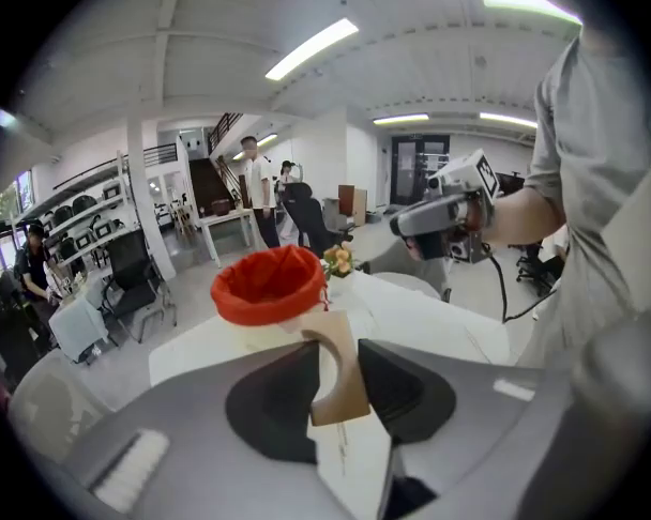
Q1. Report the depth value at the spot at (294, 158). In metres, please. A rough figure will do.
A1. 4.13 m

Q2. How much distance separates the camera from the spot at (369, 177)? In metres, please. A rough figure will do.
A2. 4.05 m

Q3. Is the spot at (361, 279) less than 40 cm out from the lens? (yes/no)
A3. No

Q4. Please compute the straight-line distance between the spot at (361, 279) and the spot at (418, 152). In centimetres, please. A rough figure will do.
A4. 560 cm

